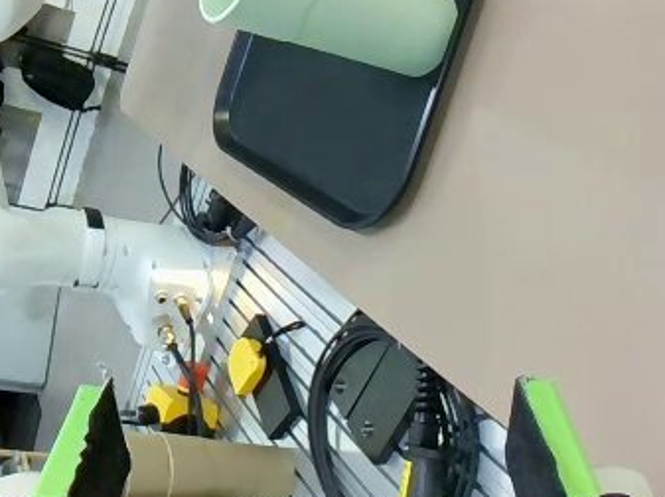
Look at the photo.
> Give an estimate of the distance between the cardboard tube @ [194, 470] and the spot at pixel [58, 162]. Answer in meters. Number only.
3.777
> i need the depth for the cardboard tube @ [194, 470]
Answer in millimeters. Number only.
714
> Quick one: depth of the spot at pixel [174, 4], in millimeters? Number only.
943
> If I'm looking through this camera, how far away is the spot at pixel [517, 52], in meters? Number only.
0.418
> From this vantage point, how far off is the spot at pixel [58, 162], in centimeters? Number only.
409.3
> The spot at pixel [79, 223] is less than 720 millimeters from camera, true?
no
